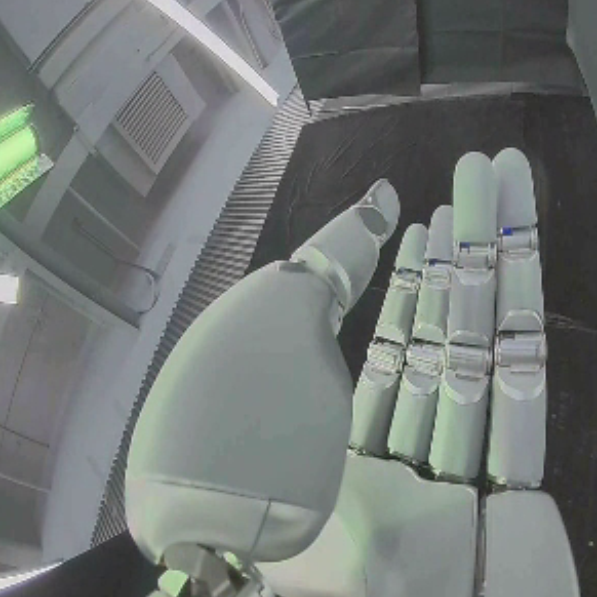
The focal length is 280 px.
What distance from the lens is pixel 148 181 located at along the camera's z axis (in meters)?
1.674

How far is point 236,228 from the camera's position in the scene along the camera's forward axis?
1347 mm

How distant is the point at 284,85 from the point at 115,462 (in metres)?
2.224

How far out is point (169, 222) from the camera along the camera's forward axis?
1.710 m

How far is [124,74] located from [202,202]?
83.4 cm

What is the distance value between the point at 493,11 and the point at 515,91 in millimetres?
311

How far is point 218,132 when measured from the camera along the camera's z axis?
198.7 cm

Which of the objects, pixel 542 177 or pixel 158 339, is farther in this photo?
pixel 158 339

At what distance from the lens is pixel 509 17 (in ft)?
2.130

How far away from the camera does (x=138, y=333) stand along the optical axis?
4.798ft

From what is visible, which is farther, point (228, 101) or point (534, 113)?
point (228, 101)

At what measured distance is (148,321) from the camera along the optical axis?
4.776 ft

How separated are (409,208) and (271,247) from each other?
0.569 meters

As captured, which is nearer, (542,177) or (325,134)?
(542,177)

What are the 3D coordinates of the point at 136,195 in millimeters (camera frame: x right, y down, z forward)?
(-1098, -541, 1661)

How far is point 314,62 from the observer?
1206mm

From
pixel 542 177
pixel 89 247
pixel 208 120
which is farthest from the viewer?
pixel 208 120

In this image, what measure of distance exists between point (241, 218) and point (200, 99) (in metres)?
1.064

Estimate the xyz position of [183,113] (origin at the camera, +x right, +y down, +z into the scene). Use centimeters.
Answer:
(-83.8, -103.7, 173.4)

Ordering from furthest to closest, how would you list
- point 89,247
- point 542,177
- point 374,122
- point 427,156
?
1. point 89,247
2. point 374,122
3. point 427,156
4. point 542,177

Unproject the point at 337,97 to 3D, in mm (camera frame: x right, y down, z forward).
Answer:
(189, -850, 1307)

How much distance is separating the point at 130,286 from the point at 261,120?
4.099 ft

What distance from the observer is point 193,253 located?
1.467m
